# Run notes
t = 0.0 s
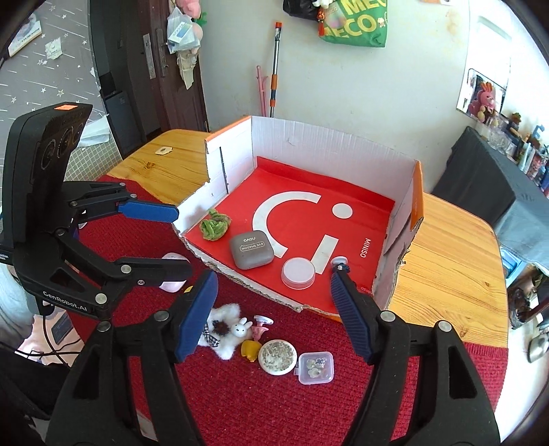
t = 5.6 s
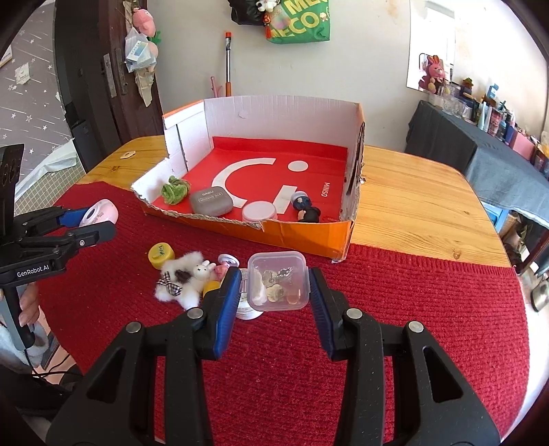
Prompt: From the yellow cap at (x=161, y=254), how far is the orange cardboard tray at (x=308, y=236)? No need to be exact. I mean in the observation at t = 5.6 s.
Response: 15 centimeters

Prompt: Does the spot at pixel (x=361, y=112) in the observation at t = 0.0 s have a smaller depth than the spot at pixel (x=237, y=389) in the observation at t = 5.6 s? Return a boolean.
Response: false

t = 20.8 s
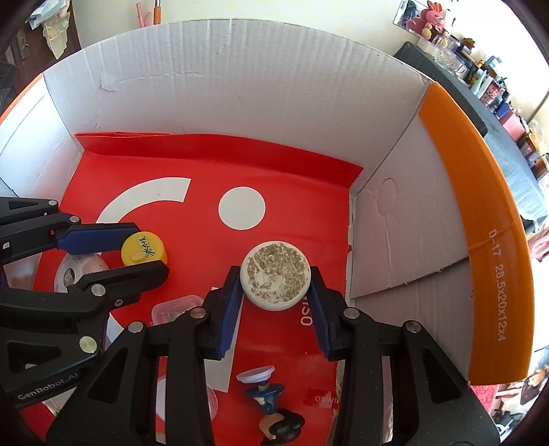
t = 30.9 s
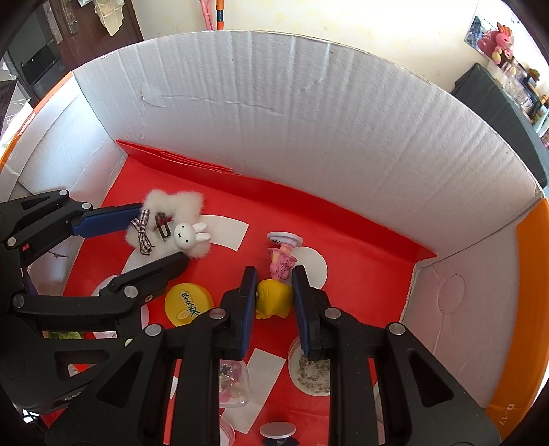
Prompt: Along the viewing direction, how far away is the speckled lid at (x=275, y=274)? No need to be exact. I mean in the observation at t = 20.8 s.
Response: 10 centimeters

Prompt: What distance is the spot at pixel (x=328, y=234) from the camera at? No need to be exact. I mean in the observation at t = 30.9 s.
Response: 17 centimeters

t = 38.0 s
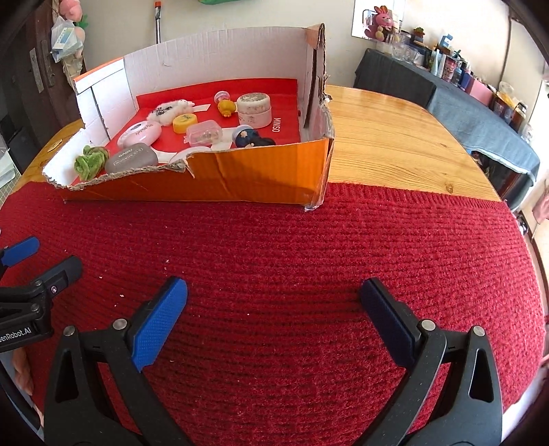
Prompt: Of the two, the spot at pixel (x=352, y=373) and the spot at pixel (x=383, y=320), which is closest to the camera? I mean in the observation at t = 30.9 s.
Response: the spot at pixel (x=352, y=373)

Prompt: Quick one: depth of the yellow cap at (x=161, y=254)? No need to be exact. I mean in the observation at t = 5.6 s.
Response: 20 centimeters

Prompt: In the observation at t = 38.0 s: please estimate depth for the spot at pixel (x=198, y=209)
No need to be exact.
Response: 15 centimeters

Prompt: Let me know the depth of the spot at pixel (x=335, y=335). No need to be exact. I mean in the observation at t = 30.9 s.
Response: 6 centimeters

